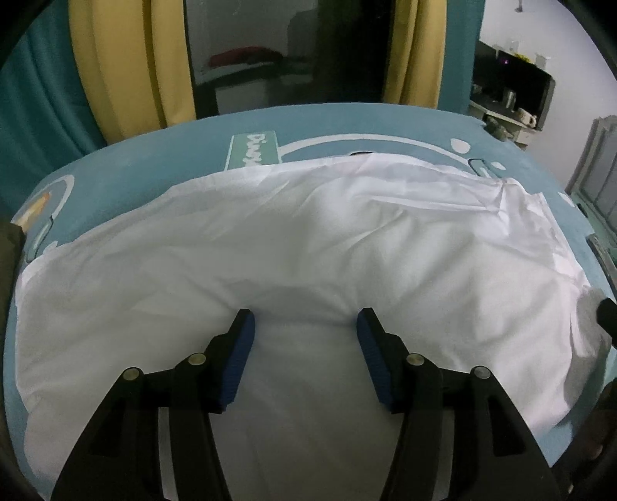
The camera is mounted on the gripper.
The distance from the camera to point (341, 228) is 16 centimetres.
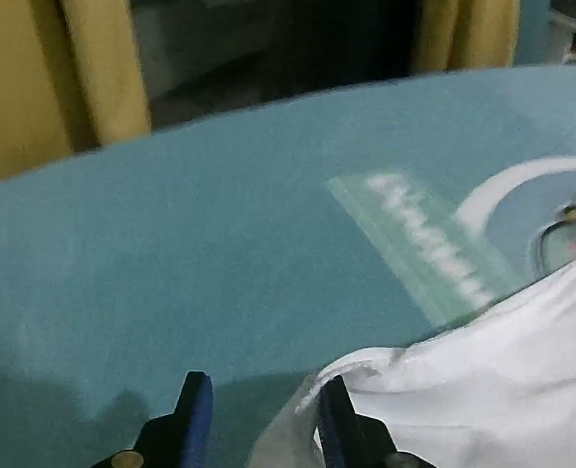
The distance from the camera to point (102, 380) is 17 centimetres.
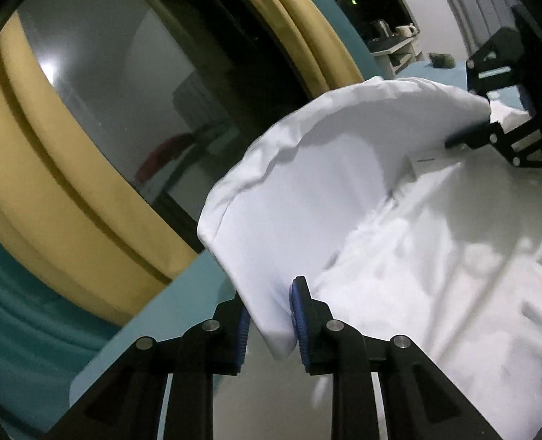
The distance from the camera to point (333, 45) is 56 centimetres.
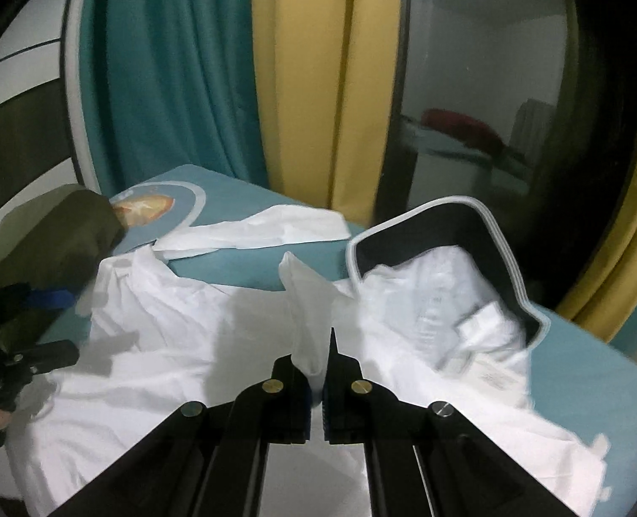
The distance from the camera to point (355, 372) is 9 centimetres.
